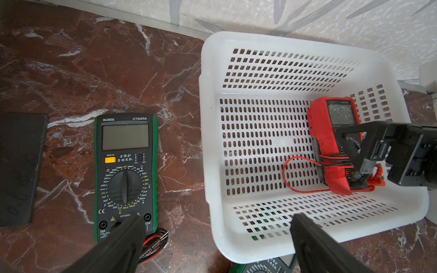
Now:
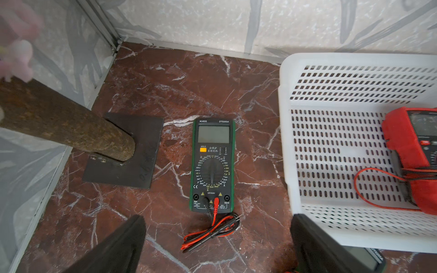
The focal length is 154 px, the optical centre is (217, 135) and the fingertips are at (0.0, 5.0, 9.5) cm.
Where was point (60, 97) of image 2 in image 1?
out of view
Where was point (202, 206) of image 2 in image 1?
[113, 234]
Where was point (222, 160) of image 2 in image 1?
[138, 170]
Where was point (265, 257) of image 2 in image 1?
[197, 268]
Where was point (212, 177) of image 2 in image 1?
[125, 195]
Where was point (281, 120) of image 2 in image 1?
[201, 114]
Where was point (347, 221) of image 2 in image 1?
[272, 216]
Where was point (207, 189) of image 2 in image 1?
[119, 211]
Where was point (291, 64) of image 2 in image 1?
[216, 46]
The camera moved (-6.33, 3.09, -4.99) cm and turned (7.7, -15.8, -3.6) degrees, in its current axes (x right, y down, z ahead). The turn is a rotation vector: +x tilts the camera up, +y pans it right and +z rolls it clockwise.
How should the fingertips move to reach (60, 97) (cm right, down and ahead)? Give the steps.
Same point in image 1: out of view, so can't triangulate
Depth by eye: about 17.3 cm
Right of the camera: about -17.8 cm
Down from the camera: about -4.0 cm
Offset = (right, down, depth) - fingertips = (-17.8, -4.0, 17.3) - (0.0, 5.0, 9.5) = (-17.8, -9.0, 7.8) cm
Between the fingers? no
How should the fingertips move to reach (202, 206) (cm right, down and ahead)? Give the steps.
Same point in image 1: (113, 234)
Lens distortion: small
With the camera's turn undone = (113, 234) rotated by (-7.7, 15.8, 3.6) degrees = (154, 244)
Parallax in x = 154 - 202 = -48 px
Pixels from centre = 154 - 217 = -63 px
Depth = (focal length * move right - pixels from centre * move ahead) / parallax = (154 * (-6.33) - (-63) * (-4.99)) / (-48) = (-974.82 - 314.37) / (-48) = -1289.19 / (-48) = 26.9 cm
Right of the camera: about -2.5 cm
Down from the camera: about 11.6 cm
Offset = (right, down, depth) - fingertips = (-2.5, 11.6, 26.9) - (0.0, 5.0, 9.5) = (-2.5, 6.6, 17.4) cm
Between the fingers? no
